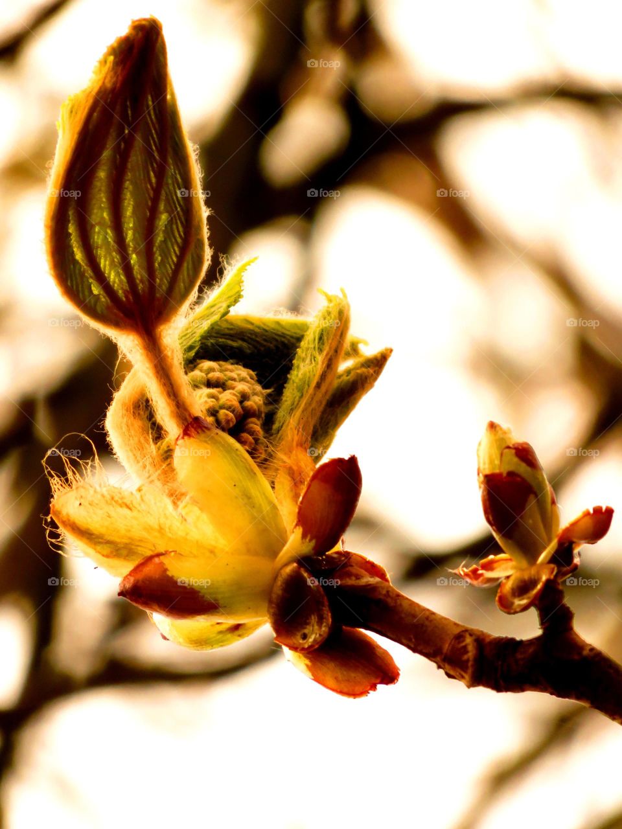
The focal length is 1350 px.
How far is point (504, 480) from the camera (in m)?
0.149
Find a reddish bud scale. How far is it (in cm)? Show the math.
Pixel: (162, 591)
Edge pixels: (125, 575), (216, 609)
Size in pixels = sqrt((216 - 125)^2 + (609 - 575)^2) = 97 px
Real size ≈ 1.1 cm
Depth = focal length * real size / size in pixels = 1350 * 1.1 / 97 = 15.3 cm
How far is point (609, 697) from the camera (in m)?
0.132
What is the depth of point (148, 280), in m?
0.160
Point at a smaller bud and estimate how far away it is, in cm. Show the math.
Pixel: (516, 496)
Edge pixels: (491, 421), (536, 560)
Size in pixels = sqrt((536 - 491)^2 + (560 - 421)^2) = 146 px
Real size ≈ 1.6 cm
Depth = focal length * real size / size in pixels = 1350 * 1.6 / 146 = 14.8 cm
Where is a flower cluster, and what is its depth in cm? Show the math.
Pixel: (201, 396)
Edge pixels: (106, 53), (325, 684)
Size in pixels = sqrt((325 - 106)^2 + (684 - 53)^2) = 668 px
Real size ≈ 7.8 cm
Depth = focal length * real size / size in pixels = 1350 * 7.8 / 668 = 15.8 cm
